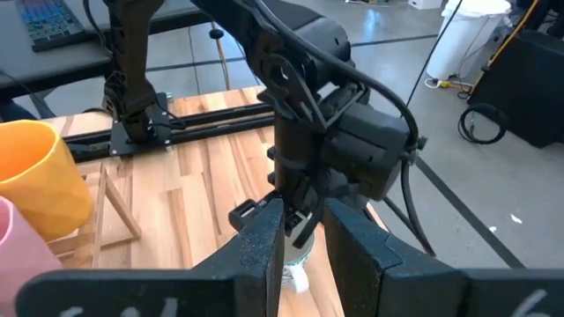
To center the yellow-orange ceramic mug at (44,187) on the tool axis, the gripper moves 8.6 inches left and 2.1 inches down.
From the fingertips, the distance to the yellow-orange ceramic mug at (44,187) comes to 10.2 inches.
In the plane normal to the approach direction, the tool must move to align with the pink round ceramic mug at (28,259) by 7.7 inches left and 3.4 inches down.
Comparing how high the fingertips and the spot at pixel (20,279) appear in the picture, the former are higher.
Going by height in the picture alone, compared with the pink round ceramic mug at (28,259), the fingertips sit higher.
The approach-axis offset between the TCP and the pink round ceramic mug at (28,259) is 2.8 inches.
